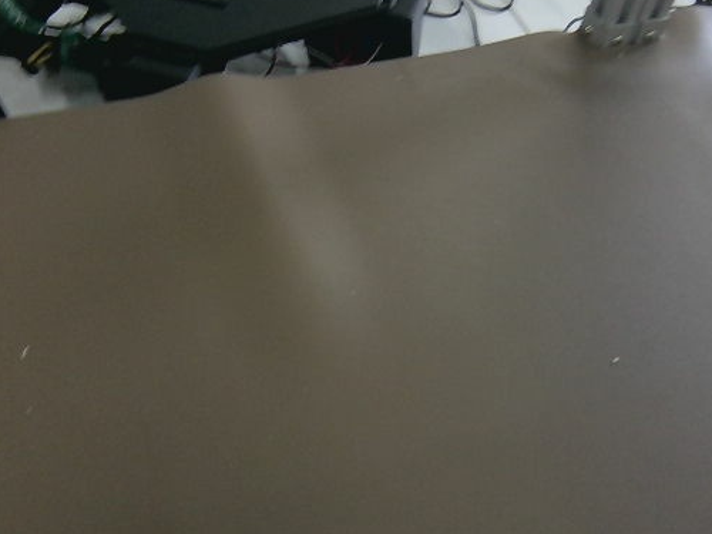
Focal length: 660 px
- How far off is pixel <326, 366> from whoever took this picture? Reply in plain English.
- The camera is 36cm from pixel <326, 366>.
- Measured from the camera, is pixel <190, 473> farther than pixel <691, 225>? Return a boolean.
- false
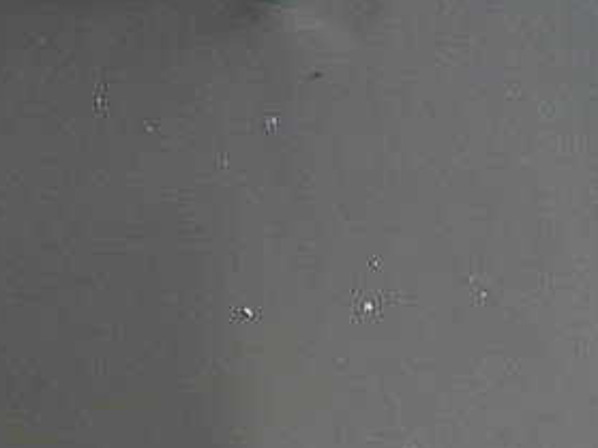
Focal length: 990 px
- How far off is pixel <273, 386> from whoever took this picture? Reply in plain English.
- The camera is 33cm from pixel <273, 386>.
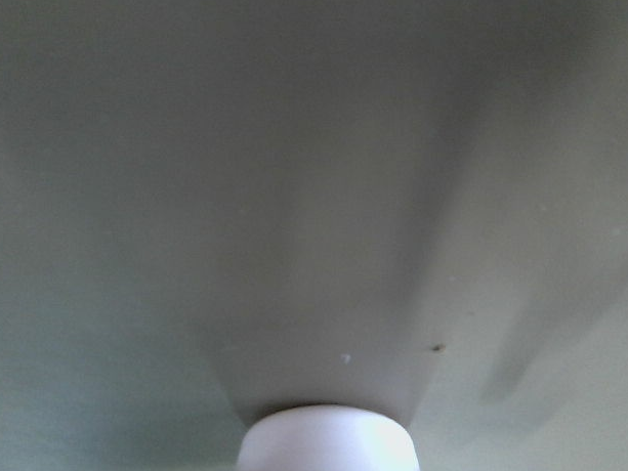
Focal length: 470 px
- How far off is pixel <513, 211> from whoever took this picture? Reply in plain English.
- The camera is 9cm from pixel <513, 211>.
